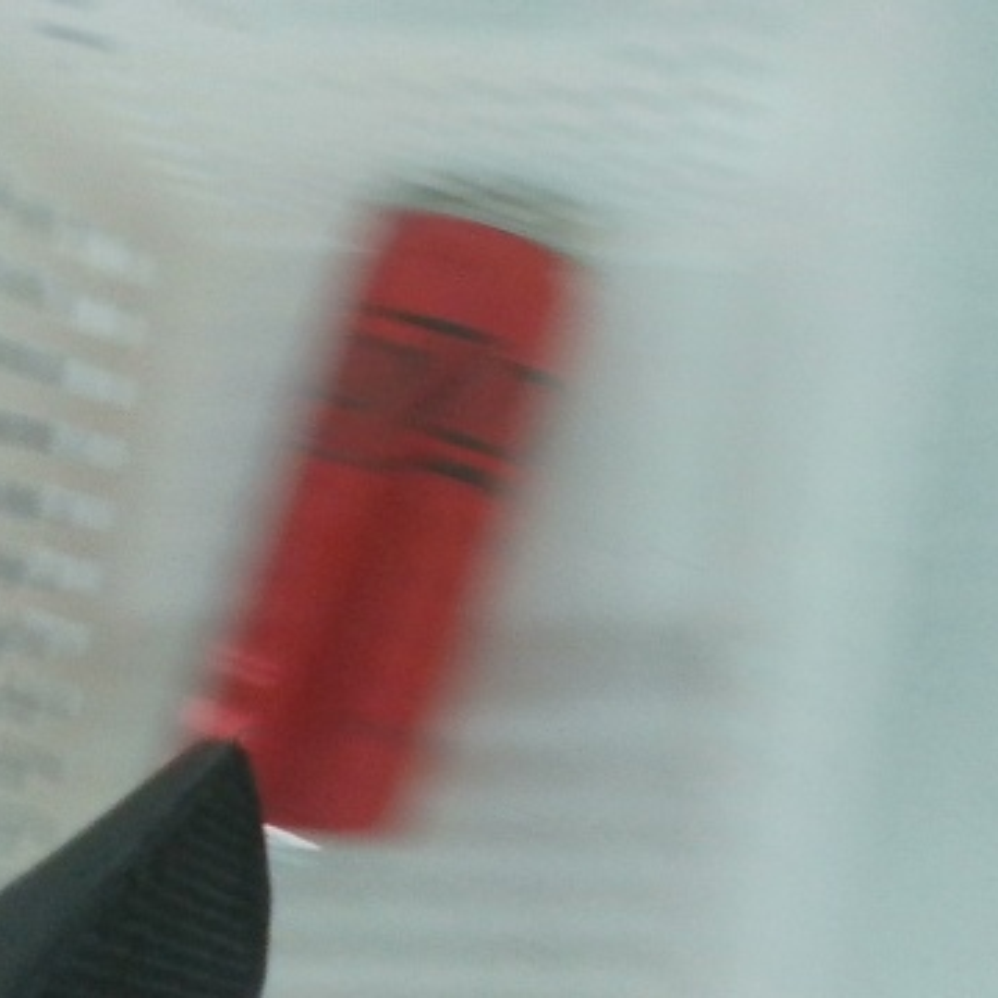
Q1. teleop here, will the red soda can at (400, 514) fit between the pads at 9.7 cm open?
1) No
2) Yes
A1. 2)

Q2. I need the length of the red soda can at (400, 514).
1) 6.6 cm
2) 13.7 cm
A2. 2)

